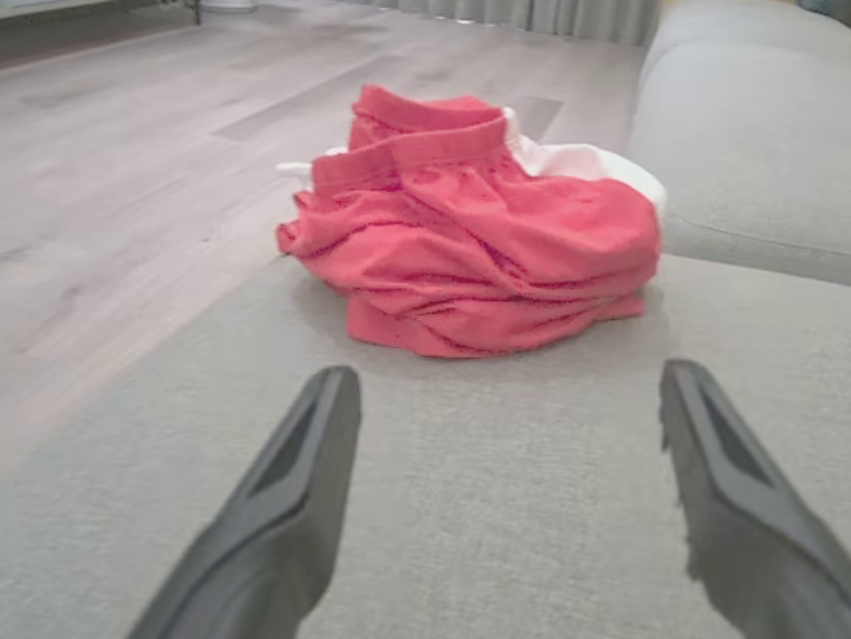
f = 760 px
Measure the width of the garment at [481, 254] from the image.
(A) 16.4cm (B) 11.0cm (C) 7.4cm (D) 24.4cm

A

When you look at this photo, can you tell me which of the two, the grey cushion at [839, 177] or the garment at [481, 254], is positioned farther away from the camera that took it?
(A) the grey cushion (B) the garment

A

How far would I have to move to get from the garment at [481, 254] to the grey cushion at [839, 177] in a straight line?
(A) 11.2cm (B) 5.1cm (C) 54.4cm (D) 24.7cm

C

